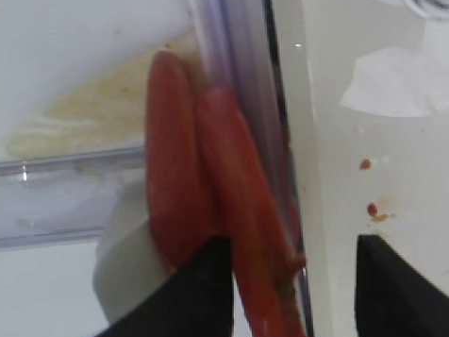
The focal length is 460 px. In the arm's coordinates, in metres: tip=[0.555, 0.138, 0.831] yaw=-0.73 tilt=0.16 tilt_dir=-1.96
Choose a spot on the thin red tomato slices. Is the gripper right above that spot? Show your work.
Thin red tomato slices: at (255, 232)
Going straight down, the gripper lands at: (295, 269)
Error right in the picture ≈ -0.011 m
Error up in the picture ≈ 0.015 m
Picture right, in the arm's axes = (cos(yaw), sin(yaw)) = (cos(-0.73), sin(-0.73)) = (0.745, -0.667)
Picture up, in the arm's axes = (-sin(yaw), cos(yaw)) = (0.667, 0.745)
Move = error right × picture right + error up × picture up = -0.011 × (0.745, -0.667) + 0.015 × (0.667, 0.745) = (0.002, 0.019) m
Goal = tip + move = (0.555, 0.138) + (0.002, 0.019) = (0.557, 0.157) m
Length of the move = √(0.002² + 0.019²) = 0.019 m
Lined up (within 0.02 m)? 0.019 < 0.02, so yes
